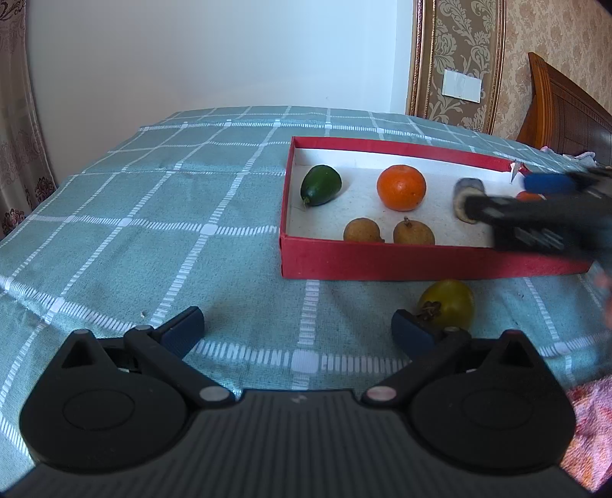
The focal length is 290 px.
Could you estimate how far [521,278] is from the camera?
17.4 centimetres

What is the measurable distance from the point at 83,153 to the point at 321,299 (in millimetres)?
963

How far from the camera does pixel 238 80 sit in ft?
2.313

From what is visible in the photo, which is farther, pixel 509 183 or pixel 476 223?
pixel 509 183

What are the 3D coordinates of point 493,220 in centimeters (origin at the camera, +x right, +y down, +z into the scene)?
(10.7, -1.2, 12.9)

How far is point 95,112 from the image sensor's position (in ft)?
2.130

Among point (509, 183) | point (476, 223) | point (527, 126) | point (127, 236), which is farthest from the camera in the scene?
point (527, 126)

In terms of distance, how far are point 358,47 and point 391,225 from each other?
2.416ft

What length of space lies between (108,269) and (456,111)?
3.264ft

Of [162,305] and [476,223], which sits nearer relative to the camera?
[162,305]

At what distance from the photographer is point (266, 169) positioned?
30.9cm

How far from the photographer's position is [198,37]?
604 millimetres

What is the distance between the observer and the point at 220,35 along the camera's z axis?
2.012ft

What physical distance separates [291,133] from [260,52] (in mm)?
444

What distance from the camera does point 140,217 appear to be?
0.765 feet

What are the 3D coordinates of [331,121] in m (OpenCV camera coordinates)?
(0.061, -0.220, 0.486)

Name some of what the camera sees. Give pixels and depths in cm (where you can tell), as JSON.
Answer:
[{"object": "teal checked tablecloth", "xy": [153, 230], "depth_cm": 21.8}, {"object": "green fruit", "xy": [320, 185], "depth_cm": 23.0}, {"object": "pink cloth", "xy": [589, 429]}, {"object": "yellow-green fruit", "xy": [448, 303], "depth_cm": 12.7}, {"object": "wooden headboard", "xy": [566, 111]}, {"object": "red box", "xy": [421, 264], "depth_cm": 16.2}]

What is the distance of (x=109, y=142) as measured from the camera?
2.361ft
